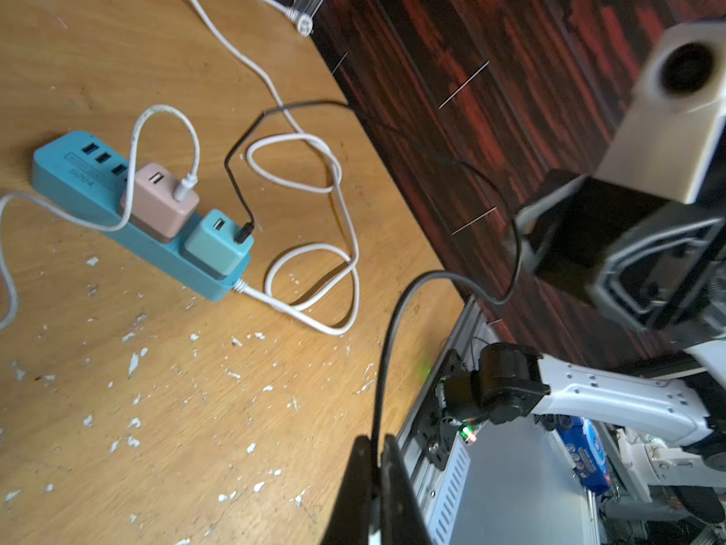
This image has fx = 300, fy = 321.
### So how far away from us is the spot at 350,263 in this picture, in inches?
17.8

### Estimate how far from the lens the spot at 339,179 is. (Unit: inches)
19.8

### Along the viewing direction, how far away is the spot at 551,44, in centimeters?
53.2

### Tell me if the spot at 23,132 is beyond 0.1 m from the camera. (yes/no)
Yes.

